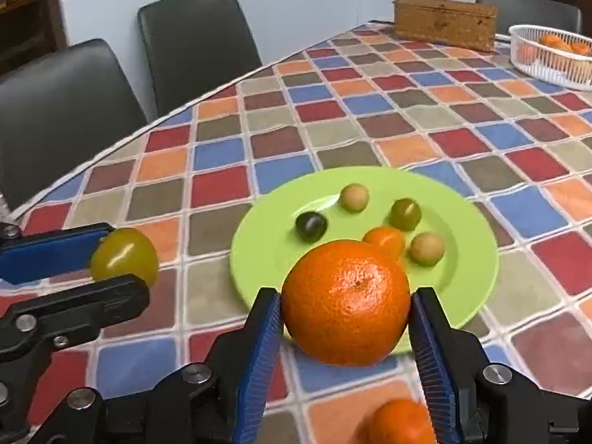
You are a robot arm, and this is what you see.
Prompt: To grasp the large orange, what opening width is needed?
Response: 0.04 m.

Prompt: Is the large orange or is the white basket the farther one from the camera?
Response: The white basket.

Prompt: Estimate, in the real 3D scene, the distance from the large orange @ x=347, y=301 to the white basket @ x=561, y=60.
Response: 0.78 m.

